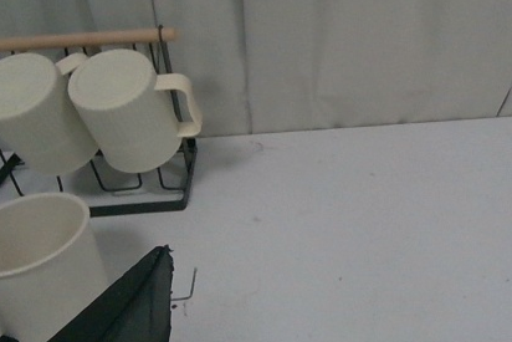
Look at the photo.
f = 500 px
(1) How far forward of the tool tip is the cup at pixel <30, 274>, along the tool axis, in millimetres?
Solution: 165 millimetres
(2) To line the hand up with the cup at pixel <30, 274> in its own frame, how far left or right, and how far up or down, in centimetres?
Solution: 20.0 centimetres left, 17.6 centimetres down
